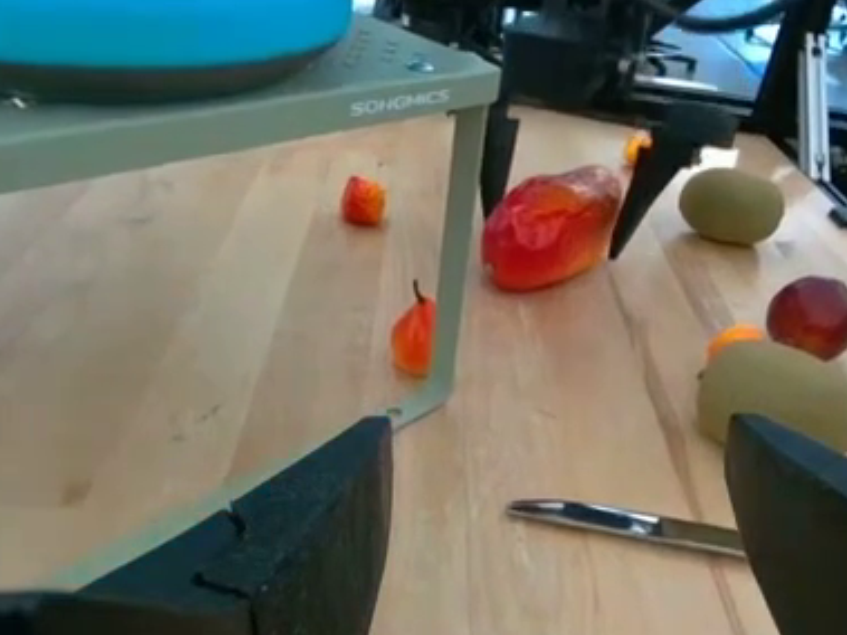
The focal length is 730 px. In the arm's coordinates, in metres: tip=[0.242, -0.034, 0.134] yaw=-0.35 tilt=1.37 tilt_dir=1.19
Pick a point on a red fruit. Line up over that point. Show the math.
Red fruit: at (814, 316)
Spot straight below the gripper: below the picture
Gap right in the picture ~ 0.175 m
Gap up in the picture ~ 0.242 m
Picture right, in the arm's axes = (cos(yaw), sin(yaw)) = (cos(-0.35), sin(-0.35)) = (0.939, -0.343)
Picture up, in the arm's axes = (-sin(yaw), cos(yaw)) = (0.343, 0.939)
Move = gap right * picture right + gap up * picture up = 0.175 * (0.939, -0.343) + 0.242 * (0.343, 0.939) = (0.247, 0.167) m
New position = tip + move = (0.242, -0.034) + (0.247, 0.167) = (0.489, 0.133) m
Distance to move = sqrt(0.247**2 + 0.167**2) = 0.298 m
Lined up to begin with (within 0.02 m)? 0.298 >= 0.02, so no
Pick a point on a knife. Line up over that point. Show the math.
Knife: at (651, 528)
Spot straight below the gripper: below the picture
Gap right in the picture ~ 0.072 m
Gap up in the picture ~ 0.115 m
Picture right, in the arm's axes = (cos(yaw), sin(yaw)) = (cos(-0.35), sin(-0.35)) = (0.939, -0.343)
Picture up, in the arm's axes = (-sin(yaw), cos(yaw)) = (0.343, 0.939)
Move = gap right * picture right + gap up * picture up = 0.072 * (0.939, -0.343) + 0.115 * (0.343, 0.939) = (0.107, 0.083) m
New position = tip + move = (0.242, -0.034) + (0.107, 0.083) = (0.349, 0.049) m
Distance to move = sqrt(0.107**2 + 0.083**2) = 0.135 m
Lined up to begin with (within 0.02 m)? 0.135 >= 0.02, so no
